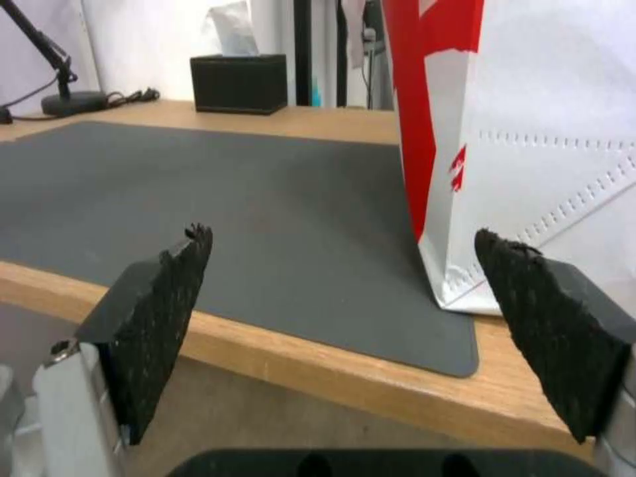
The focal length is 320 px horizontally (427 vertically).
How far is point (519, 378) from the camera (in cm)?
19.3
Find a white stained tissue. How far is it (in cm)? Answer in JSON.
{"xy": [230, 20], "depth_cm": 72.6}
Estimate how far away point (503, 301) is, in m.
0.109
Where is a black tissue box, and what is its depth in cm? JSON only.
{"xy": [248, 85], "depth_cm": 74.8}
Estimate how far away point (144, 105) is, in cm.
90.3
